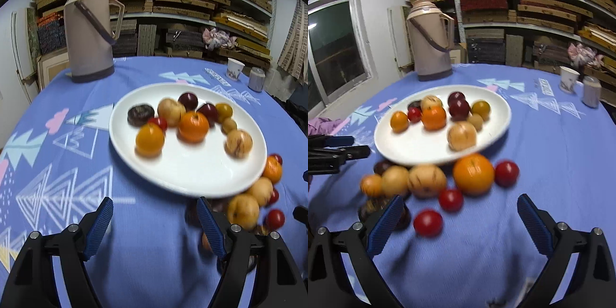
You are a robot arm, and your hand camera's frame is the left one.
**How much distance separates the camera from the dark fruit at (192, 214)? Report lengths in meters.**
0.15 m

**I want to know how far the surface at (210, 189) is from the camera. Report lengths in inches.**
6 in

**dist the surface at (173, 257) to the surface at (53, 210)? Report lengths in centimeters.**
16 cm

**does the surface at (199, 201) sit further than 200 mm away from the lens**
no

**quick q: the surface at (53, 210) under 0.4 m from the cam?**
yes

